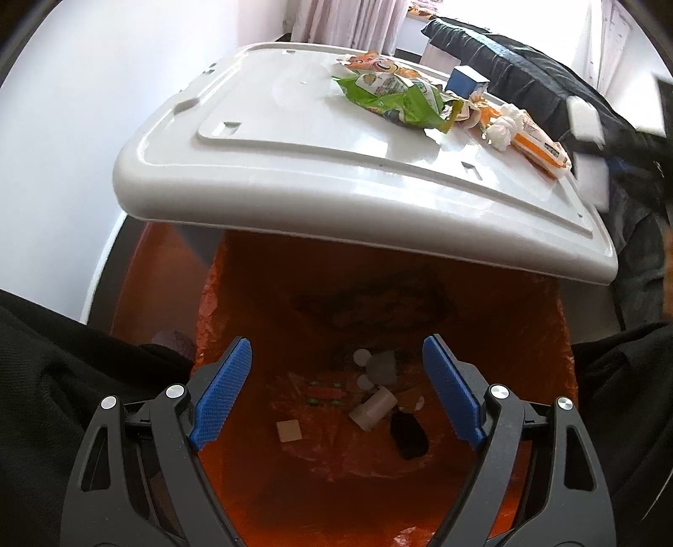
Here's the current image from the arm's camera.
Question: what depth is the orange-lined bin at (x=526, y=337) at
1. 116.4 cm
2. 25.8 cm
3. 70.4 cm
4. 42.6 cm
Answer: 2. 25.8 cm

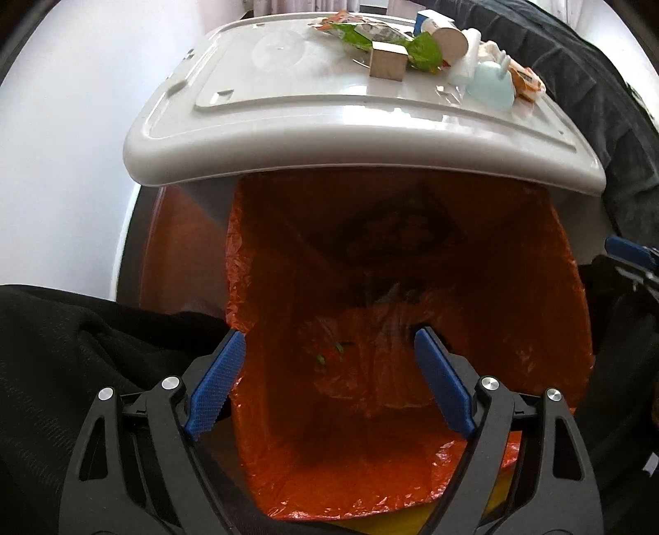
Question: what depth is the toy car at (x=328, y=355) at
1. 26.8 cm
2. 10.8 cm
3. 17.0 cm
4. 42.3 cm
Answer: 4. 42.3 cm

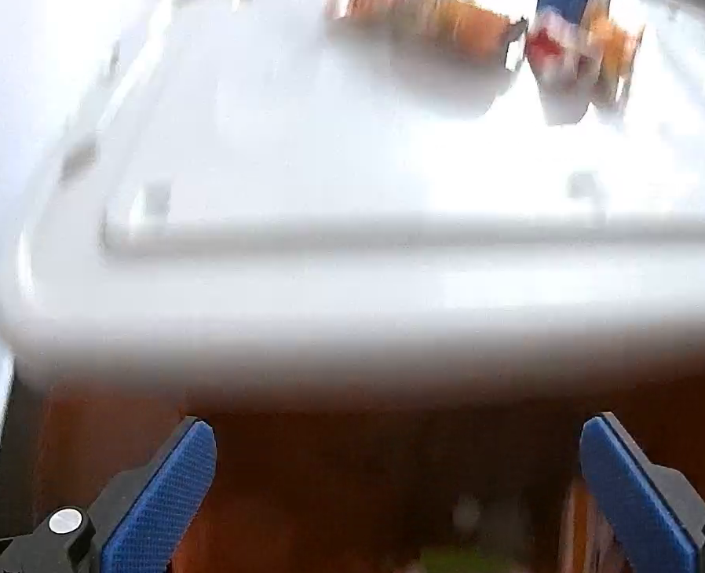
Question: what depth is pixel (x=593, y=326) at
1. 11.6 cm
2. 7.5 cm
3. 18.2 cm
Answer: 3. 18.2 cm

